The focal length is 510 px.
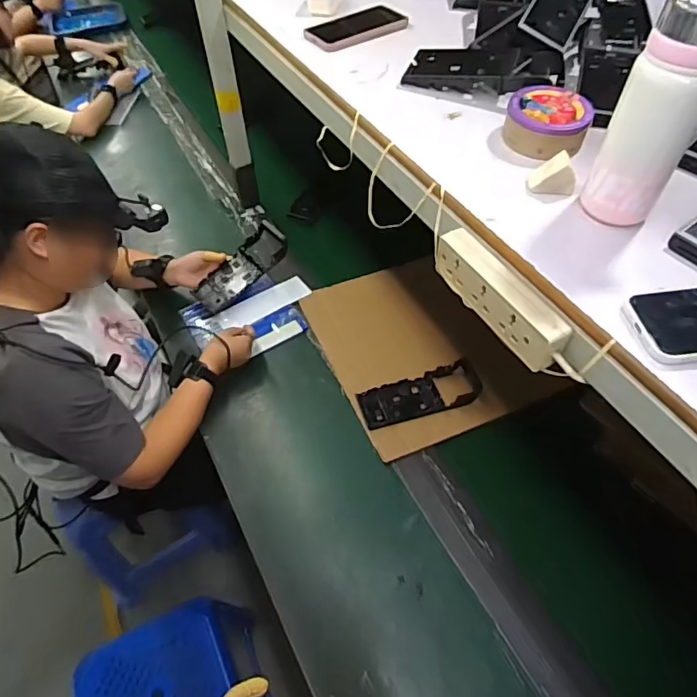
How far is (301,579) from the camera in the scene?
0.769 meters

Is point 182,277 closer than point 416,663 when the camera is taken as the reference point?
No

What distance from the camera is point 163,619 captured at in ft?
3.303

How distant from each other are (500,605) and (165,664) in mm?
661

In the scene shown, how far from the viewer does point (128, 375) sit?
36.27 inches

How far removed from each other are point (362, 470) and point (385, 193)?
0.459 metres

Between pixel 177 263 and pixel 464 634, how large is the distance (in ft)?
2.781

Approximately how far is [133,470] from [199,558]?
672 millimetres

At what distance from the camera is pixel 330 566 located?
785mm

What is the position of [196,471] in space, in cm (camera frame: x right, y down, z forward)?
(-39.9, 32.2, 133.2)

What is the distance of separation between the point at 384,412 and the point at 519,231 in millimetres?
468

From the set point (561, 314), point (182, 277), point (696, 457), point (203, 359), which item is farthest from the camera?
point (182, 277)

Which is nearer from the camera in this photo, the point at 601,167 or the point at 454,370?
the point at 601,167

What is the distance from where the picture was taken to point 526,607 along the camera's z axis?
74.1 cm

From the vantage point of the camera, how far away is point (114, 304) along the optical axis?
1.002m

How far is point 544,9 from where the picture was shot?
0.742 metres

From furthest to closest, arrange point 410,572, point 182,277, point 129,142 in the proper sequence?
1. point 129,142
2. point 182,277
3. point 410,572

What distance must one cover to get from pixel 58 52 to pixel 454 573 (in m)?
2.070

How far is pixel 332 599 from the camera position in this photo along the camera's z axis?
0.754m

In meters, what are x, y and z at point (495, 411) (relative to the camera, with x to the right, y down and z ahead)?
(0.265, 0.113, 0.919)

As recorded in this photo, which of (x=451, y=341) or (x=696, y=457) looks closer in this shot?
(x=696, y=457)

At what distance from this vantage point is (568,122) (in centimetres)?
58.9

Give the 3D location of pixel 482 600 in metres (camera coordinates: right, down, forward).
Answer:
(0.196, 0.370, 0.745)
